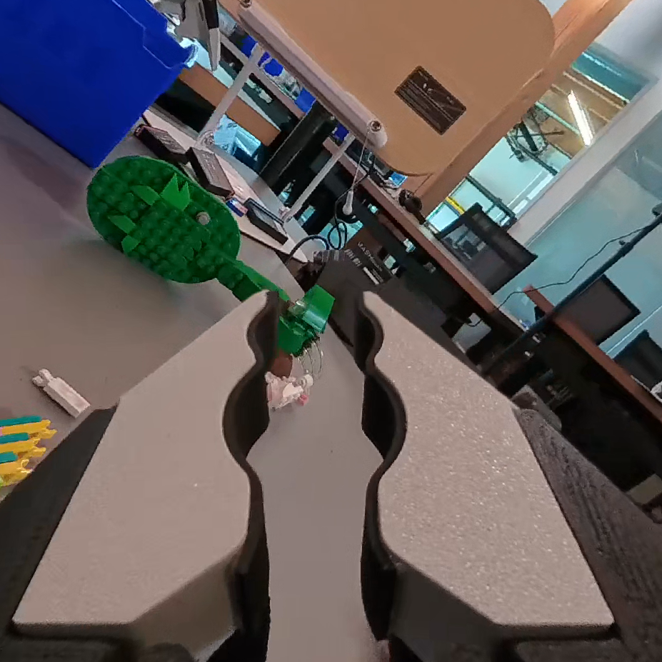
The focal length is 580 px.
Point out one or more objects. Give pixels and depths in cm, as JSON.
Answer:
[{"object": "green studded leaf-shaped lego build", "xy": [163, 227], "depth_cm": 34.3}]

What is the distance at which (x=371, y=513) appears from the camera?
0.253 feet

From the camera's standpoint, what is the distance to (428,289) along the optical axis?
80.10 inches

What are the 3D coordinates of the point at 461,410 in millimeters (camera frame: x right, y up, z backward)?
(21, -13, -95)

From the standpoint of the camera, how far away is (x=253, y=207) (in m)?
0.646

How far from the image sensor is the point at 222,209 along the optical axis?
350 mm

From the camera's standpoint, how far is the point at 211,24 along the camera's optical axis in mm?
797

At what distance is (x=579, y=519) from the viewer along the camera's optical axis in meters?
0.076

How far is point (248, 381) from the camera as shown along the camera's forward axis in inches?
4.00

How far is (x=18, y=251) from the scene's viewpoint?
27.4 centimetres
